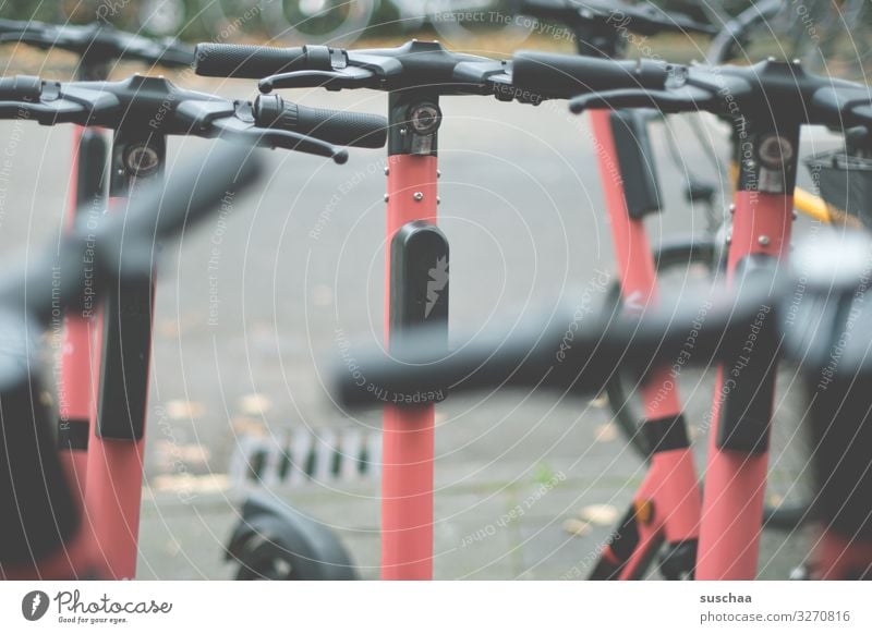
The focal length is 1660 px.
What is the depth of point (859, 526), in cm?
207.3
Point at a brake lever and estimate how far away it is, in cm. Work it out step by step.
Pixel: (276, 138)
Edge pixels: (209, 122), (347, 155)
Span in the image = √((347 − 209)² + (155 − 122)²) = 142 px
Real span ≈ 14.6 cm
Depth = focal length × real span / span in the image = 1660 × 14.6 / 142 = 170.7 cm
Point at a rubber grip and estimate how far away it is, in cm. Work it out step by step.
Pixel: (582, 74)
Edge pixels: (512, 73), (667, 75)
Span in the image = √((667 − 512)² + (75 − 73)²) = 155 px
Real span ≈ 16.0 cm
Depth = focal length × real span / span in the image = 1660 × 16.0 / 155 = 171.4 cm
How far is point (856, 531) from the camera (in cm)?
207.3
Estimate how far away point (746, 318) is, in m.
1.756
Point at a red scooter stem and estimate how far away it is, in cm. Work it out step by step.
Pixel: (658, 391)
Edge pixels: (606, 110), (668, 541)
Span in the image = √((668 − 606)² + (541 − 110)²) = 435 px
Real span ≈ 62.3 cm
Depth = focal length × real span / span in the image = 1660 × 62.3 / 435 = 237.7 cm
